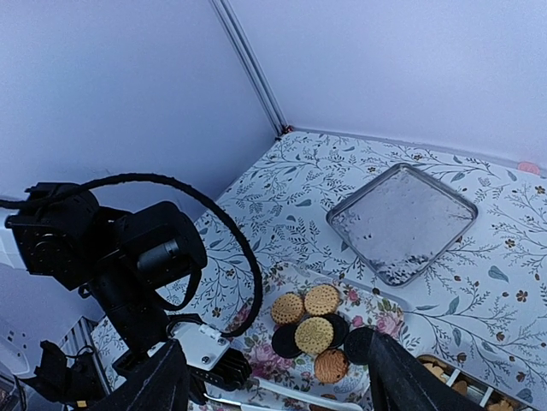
The side-to-side move that centers the gripper on the small pale cookie at (321, 301) is 0.061 m to the right.
Aligning the TCP with the floral tray at (363, 308) requires a shift to the right.
The axial distance from the jaws to the floral tray at (363, 308) is 0.193 m.
The forward offset of the small pale cookie at (321, 301) from the gripper's fingertips along the gripper's pointing direction is 0.213 m.
